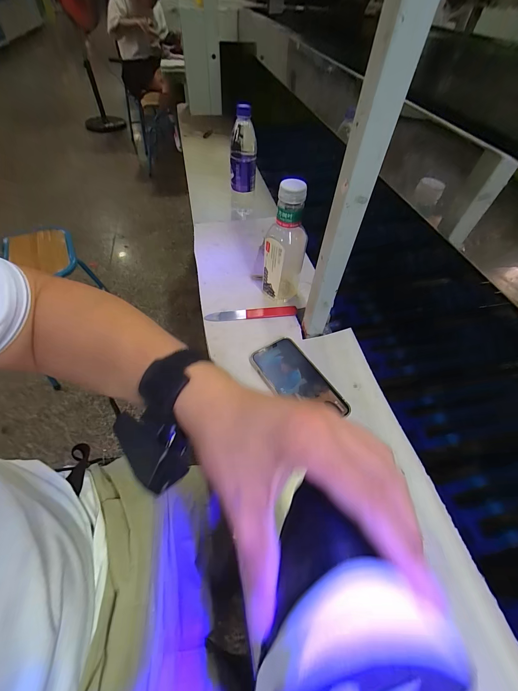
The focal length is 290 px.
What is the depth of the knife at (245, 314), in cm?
53.1
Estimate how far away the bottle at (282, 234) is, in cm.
49.6
